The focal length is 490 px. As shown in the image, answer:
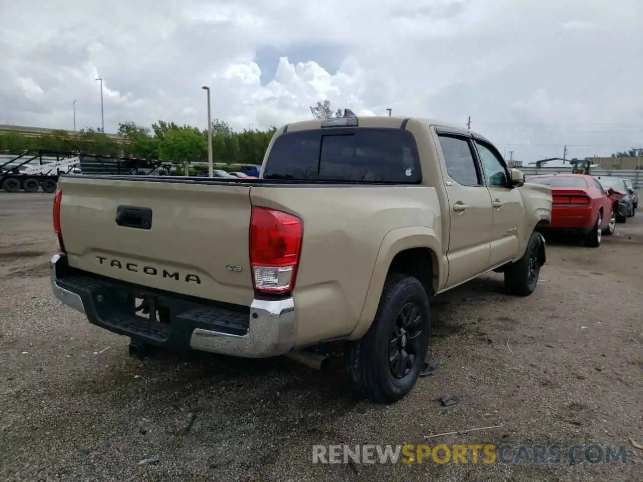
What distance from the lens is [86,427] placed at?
2980 mm

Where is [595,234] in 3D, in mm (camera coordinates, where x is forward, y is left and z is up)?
(10234, -5692, 130)

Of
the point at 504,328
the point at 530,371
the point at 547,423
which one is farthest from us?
the point at 504,328

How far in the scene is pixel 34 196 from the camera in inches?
932

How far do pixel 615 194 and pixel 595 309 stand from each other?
10.1 meters

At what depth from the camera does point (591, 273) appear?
765 cm

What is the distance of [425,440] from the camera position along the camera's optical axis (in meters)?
2.88

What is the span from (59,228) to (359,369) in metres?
2.25

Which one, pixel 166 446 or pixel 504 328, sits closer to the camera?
pixel 166 446

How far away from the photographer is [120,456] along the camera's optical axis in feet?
8.82

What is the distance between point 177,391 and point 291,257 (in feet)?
5.49

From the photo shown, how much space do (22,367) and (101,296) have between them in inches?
53.9

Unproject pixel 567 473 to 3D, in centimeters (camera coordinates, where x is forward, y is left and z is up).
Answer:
(257, -129, -122)

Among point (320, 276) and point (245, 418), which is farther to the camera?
point (245, 418)

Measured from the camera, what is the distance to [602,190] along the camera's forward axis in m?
11.0

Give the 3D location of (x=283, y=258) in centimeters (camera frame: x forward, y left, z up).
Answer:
(238, 19, -8)

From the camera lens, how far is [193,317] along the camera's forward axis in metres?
2.60

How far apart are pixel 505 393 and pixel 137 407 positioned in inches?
98.5

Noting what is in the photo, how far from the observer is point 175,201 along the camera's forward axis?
266 cm

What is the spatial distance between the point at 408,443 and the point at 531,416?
2.89ft

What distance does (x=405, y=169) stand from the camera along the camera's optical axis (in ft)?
12.8

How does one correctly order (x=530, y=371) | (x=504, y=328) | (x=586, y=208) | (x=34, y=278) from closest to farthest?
(x=530, y=371) → (x=504, y=328) → (x=34, y=278) → (x=586, y=208)

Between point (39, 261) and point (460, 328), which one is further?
point (39, 261)
